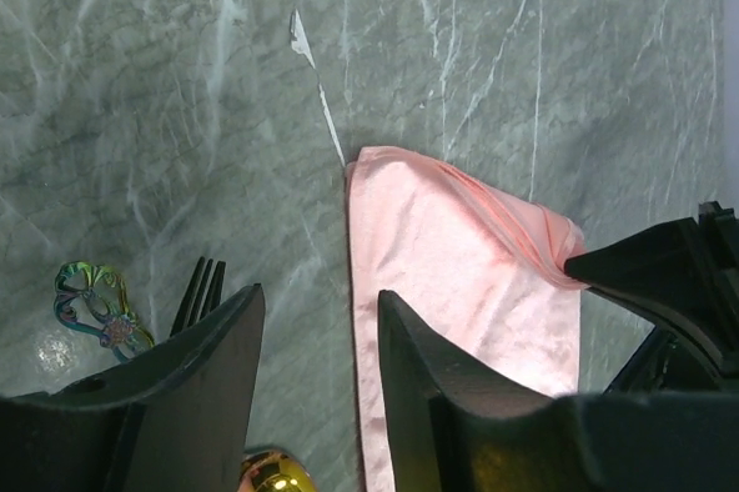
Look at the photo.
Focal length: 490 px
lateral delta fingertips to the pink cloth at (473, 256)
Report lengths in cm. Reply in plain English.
It's 9.6 cm to the right.
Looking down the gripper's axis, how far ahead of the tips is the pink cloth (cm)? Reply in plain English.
12.2 cm from the fingertips.
